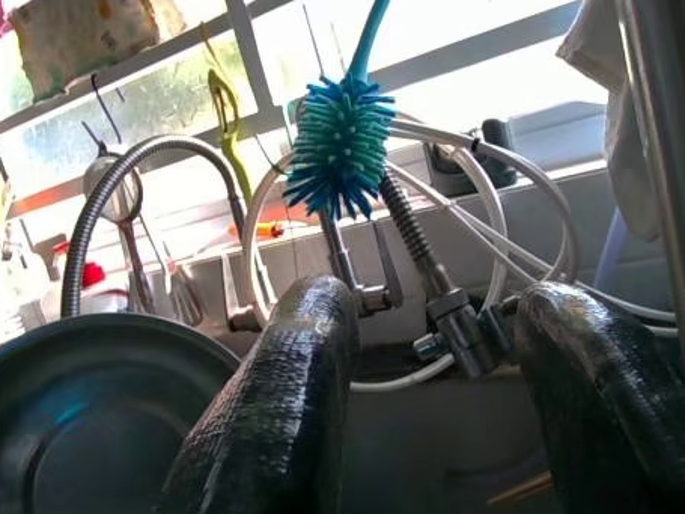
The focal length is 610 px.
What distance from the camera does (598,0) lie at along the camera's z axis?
13.10 inches

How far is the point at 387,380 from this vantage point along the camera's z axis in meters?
0.515

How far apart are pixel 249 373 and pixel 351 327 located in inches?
1.15

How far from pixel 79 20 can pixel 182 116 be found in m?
0.172

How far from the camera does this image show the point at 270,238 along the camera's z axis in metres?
0.614

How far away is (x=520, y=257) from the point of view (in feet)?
1.440

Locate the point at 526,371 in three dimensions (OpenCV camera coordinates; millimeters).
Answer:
(32, 20, 101)

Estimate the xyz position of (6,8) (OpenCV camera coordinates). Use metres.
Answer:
(-0.414, -0.307, 0.751)

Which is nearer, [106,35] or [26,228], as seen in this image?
[106,35]

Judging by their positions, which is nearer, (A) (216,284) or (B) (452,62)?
(B) (452,62)

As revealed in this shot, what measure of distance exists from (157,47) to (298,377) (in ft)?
2.203

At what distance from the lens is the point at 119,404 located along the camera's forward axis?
353 millimetres

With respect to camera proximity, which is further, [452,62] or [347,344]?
[452,62]

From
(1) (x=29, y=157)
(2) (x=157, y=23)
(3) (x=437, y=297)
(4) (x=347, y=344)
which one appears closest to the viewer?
(4) (x=347, y=344)

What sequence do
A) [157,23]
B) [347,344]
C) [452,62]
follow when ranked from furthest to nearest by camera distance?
[157,23] → [452,62] → [347,344]

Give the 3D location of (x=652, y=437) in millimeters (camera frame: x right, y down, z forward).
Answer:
(32, 19, 59)

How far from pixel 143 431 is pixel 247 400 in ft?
1.048

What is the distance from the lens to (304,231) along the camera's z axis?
59.0cm

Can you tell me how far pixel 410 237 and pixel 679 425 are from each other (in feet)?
1.005

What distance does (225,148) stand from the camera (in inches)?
24.47

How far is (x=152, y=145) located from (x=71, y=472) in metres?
0.291

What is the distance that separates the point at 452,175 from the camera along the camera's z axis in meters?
0.546

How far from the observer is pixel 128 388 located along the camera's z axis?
0.353 meters
